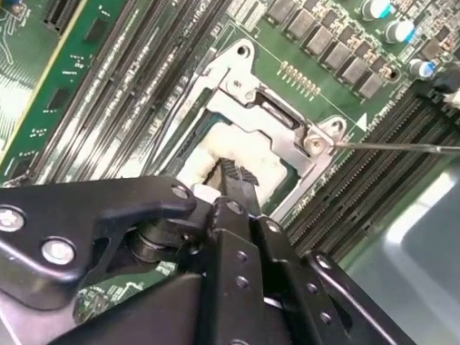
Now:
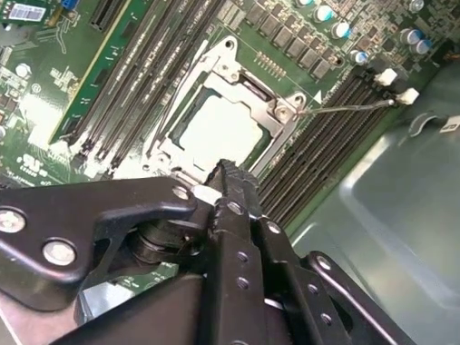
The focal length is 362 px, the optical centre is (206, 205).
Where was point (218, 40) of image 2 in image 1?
[227, 45]
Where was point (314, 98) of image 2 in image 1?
[357, 124]
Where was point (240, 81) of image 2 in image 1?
[258, 102]
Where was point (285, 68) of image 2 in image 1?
[319, 84]
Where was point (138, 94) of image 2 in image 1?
[116, 120]
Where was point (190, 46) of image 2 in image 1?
[189, 54]
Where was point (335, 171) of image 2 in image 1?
[380, 218]
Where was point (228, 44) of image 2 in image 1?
[241, 51]
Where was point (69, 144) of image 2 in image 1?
hidden
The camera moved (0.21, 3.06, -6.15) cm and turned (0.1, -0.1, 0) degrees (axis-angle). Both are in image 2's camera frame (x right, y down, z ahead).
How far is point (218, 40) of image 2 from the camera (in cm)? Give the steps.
Same point in image 1: (227, 45)
Lens distortion: small
Without the rotation = (227, 45) rotated by (-0.1, 0.1, 0) degrees = (228, 46)
Disparity in x = 228 - 218 = 10 px
Pixels from centre = 228 - 206 = 22 px
Depth = (focal length * move right - pixels from centre * move ahead) / disparity = (362 * 0.21 - 22 * (-6.15)) / 10 = (76.02 - (-135.3)) / 10 = 211.32 / 10 = 21.1 cm
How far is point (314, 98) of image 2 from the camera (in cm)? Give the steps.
Same point in image 1: (357, 124)
Lens distortion: small
Without the rotation = (357, 124) rotated by (-0.1, 0.1, 0) degrees = (358, 125)
Disparity in x = 358 - 314 = 44 px
Pixels from centre = 358 - 206 = 152 px
Depth = (focal length * move right - pixels from centre * move ahead) / disparity = (362 * 0.21 - 152 * (-6.15)) / 44 = (76.02 - (-934.8)) / 44 = 1010.82 / 44 = 23.0 cm
